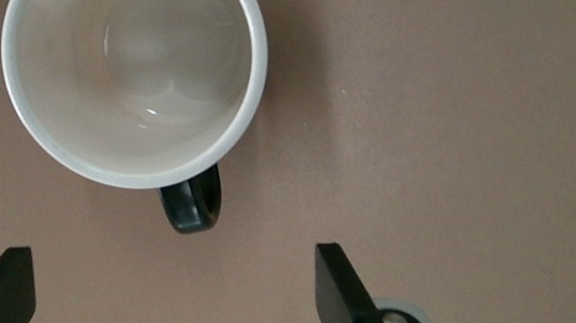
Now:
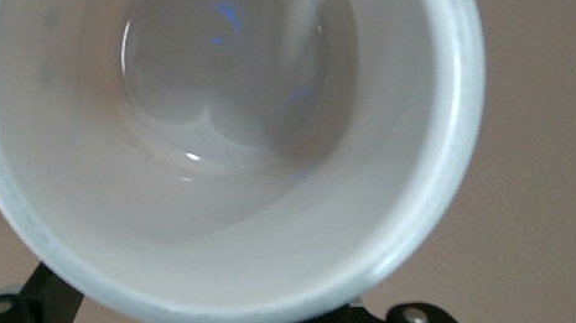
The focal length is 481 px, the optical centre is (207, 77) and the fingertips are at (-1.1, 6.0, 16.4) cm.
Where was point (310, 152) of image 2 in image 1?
[244, 95]
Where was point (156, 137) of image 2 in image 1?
[142, 107]
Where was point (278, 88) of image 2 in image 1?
[215, 57]
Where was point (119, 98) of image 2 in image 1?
[112, 86]
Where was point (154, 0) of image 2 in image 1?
[120, 16]
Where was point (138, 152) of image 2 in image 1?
[131, 119]
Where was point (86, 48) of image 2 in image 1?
[78, 56]
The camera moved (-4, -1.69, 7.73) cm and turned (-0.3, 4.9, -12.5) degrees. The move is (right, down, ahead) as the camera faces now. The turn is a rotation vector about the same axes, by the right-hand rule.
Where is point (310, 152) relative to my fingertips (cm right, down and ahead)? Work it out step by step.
Same point in image 1: (244, 95)
Lens distortion: small
With the camera's turn undone = (244, 95) rotated by (0.3, -4.9, 12.5) degrees = (199, 96)
Disparity in x = 199 - 310 = -111 px
Pixels from centre = 199 - 207 = -8 px
Depth = (focal length * move right - pixels from centre * move ahead) / disparity = (481 * (-4) - (-8) * 7.73) / (-111) = (-1924 - (-61.84)) / (-111) = -1862.16 / (-111) = 16.8 cm
Right of the camera = (x - centre x) * depth / focal length = (310 - 207) * 16.8 / 481 = 3.6 cm
Down from the camera = (y - centre y) * depth / focal length = (152 - 77) * 16.8 / 481 = 2.6 cm
From the fingertips = (right, down, depth) - fingertips = (3.6, 2.6, 16.8) - (-1.1, 6.0, 16.4) = (4.7, -3.4, 0.4) cm
Between the fingers? no
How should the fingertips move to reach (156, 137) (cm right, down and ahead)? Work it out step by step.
Same point in image 1: (142, 107)
Lens distortion: small
With the camera's turn undone = (142, 107) rotated by (0.3, -4.9, 12.5) degrees = (95, 85)
Disparity in x = 95 - 156 = -61 px
Pixels from centre = 95 - 207 = -112 px
Depth = (focal length * move right - pixels from centre * move ahead) / disparity = (481 * (-4) - (-112) * 7.73) / (-61) = (-1924 - (-865.76)) / (-61) = -1058.24 / (-61) = 17.3 cm
Right of the camera = (x - centre x) * depth / focal length = (156 - 207) * 17.3 / 481 = -1.8 cm
Down from the camera = (y - centre y) * depth / focal length = (137 - 77) * 17.3 / 481 = 2.2 cm
From the fingertips = (right, down, depth) - fingertips = (-1.8, 2.2, 17.3) - (-1.1, 6.0, 16.4) = (-0.7, -3.8, 0.9) cm
Between the fingers? no
